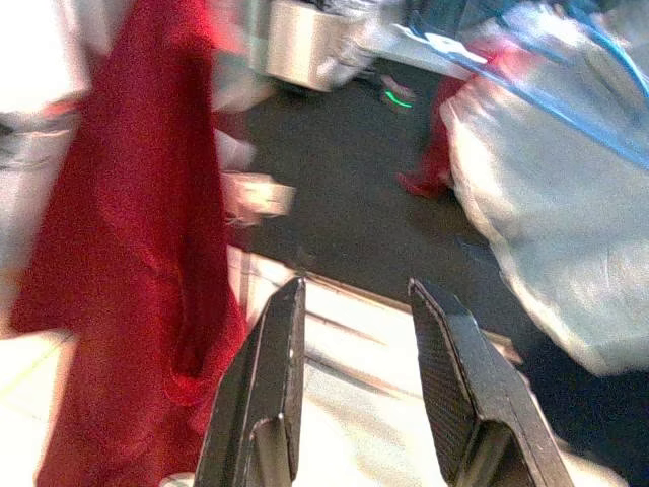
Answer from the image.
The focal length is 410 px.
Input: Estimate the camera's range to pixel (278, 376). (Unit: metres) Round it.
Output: approx. 0.08m
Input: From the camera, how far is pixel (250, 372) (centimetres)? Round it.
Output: approx. 8cm
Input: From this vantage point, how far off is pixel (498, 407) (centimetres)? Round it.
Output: approx. 7cm
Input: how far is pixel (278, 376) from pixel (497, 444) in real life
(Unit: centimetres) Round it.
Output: approx. 4cm
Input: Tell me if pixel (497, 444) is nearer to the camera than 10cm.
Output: yep
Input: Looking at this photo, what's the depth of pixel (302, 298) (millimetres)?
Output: approx. 100mm
